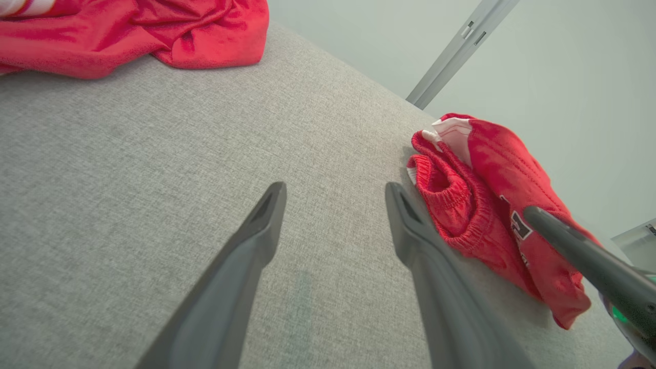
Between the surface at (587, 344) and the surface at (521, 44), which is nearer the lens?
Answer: the surface at (587, 344)
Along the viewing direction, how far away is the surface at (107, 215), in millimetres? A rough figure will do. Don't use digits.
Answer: one hundred twenty-one millimetres
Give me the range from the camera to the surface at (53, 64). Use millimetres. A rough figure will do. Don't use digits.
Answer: one hundred thirty-four millimetres
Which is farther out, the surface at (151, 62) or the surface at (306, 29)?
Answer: the surface at (306, 29)
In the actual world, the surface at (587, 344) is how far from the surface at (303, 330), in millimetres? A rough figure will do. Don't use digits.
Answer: two hundred seventy-nine millimetres
